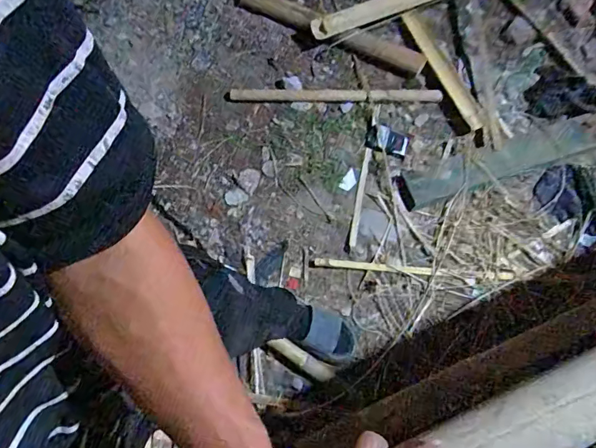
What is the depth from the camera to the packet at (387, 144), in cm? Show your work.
Edges: (366, 133), (407, 148)
Actual size across the view ≈ 13.8 cm
Apparent size = sqrt((407 - 366)^2 + (148 - 133)^2) = 44 px
Focal length ≈ 440 px
Distance = focal length * actual size / apparent size = 440 * 13.8 / 44 = 138.0 cm
